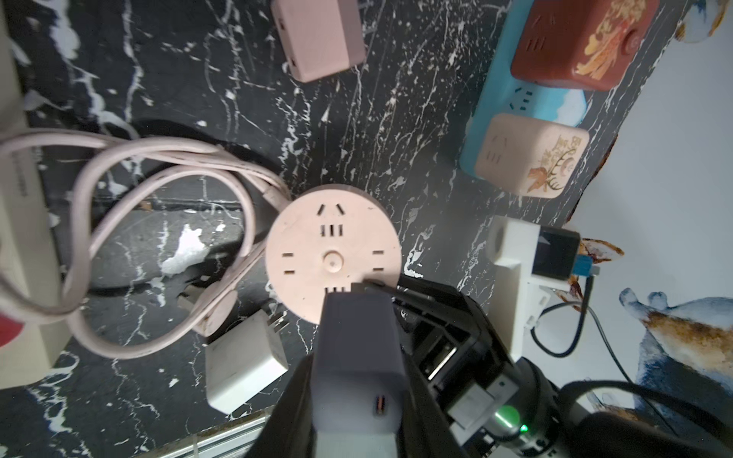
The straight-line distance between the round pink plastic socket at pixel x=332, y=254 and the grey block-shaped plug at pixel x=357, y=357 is 11.4 centimetres.
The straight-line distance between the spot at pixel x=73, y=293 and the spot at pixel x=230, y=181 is 10.5 centimetres.
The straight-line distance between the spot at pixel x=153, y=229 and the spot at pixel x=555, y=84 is 31.6 centimetres.
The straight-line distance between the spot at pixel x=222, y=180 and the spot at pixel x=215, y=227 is 3.8 centimetres.
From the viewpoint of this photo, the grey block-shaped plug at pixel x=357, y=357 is 7.4 centimetres away.
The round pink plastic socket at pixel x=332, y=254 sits 18.6 centimetres from the camera.
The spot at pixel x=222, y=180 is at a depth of 17.1 centimetres.
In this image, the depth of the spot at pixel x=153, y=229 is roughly 17.2 centimetres.
